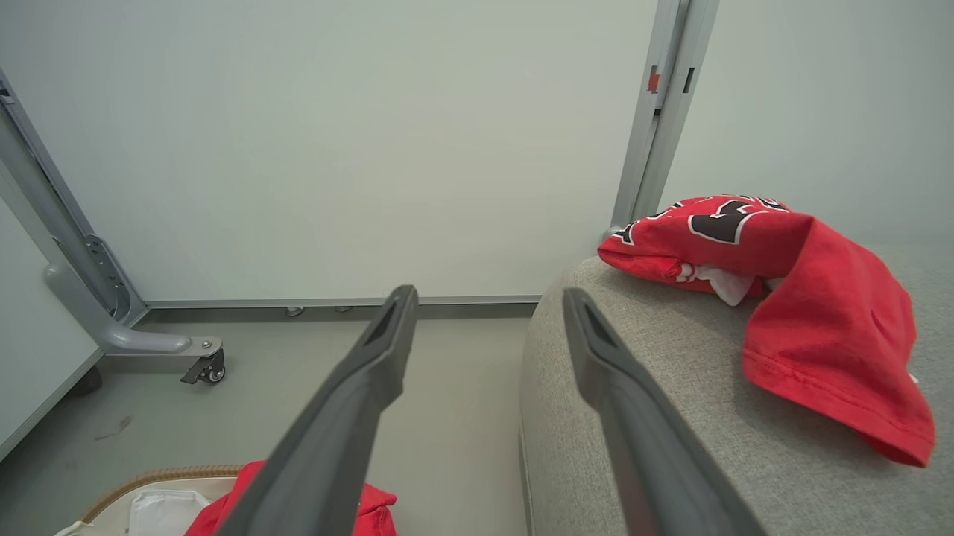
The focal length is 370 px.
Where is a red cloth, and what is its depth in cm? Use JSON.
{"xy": [829, 332], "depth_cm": 18.4}
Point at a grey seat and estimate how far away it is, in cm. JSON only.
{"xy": [816, 482], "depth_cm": 18.2}
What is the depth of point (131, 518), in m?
0.37
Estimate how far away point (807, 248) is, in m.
0.19
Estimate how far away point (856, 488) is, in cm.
17.6
